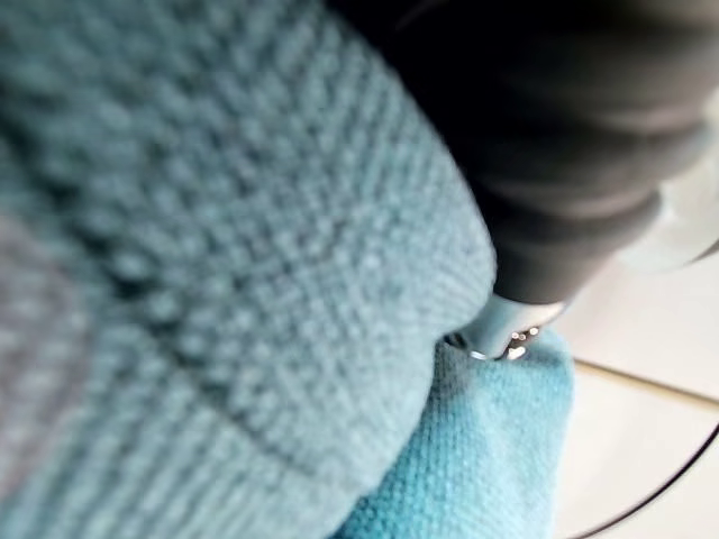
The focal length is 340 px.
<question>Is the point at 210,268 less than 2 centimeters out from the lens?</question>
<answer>no</answer>
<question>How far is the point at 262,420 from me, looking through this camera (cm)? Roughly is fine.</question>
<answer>5 centimeters</answer>
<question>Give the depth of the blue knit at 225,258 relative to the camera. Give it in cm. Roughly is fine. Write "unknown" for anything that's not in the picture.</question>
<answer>5 centimeters</answer>
